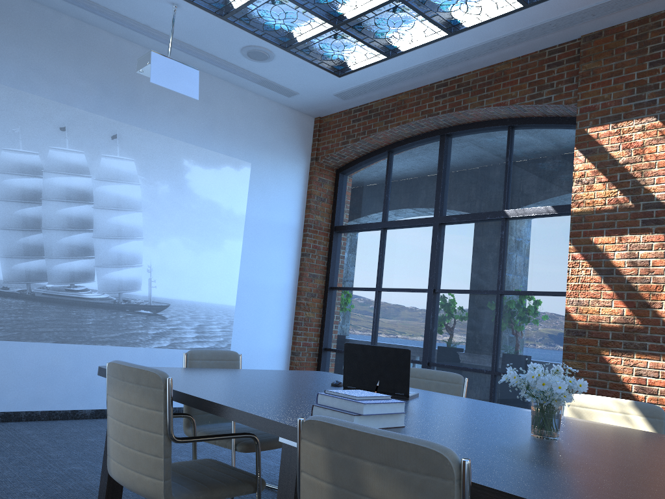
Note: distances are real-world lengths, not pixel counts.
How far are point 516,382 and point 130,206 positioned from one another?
195 inches

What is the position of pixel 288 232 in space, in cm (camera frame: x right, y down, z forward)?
(-59, -53, 762)

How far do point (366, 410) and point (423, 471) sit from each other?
713 mm

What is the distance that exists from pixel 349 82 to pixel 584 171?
2914 mm

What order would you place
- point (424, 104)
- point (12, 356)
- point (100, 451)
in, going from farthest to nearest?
point (424, 104)
point (12, 356)
point (100, 451)

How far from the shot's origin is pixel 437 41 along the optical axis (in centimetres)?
558

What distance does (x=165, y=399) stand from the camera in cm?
241

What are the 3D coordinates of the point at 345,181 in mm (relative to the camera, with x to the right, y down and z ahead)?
(186, -1267, 8024)

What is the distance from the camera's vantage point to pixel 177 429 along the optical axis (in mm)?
5766

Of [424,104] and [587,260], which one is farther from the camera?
[424,104]

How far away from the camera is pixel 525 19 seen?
16.6 feet

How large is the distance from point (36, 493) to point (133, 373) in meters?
1.61

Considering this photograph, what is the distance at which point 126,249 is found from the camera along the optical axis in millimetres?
6140

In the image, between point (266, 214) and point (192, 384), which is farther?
point (266, 214)

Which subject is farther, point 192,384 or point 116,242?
point 116,242

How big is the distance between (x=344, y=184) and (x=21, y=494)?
18.5 ft

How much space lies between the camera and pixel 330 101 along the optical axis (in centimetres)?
729

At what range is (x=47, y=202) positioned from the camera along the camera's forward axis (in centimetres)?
561

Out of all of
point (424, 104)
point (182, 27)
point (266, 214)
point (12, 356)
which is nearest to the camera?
point (12, 356)

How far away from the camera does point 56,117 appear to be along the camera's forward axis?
567cm

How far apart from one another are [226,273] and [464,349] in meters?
2.94

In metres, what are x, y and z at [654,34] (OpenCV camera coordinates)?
(2.65, -1.96, 4.75)

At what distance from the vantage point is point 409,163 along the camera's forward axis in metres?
7.20
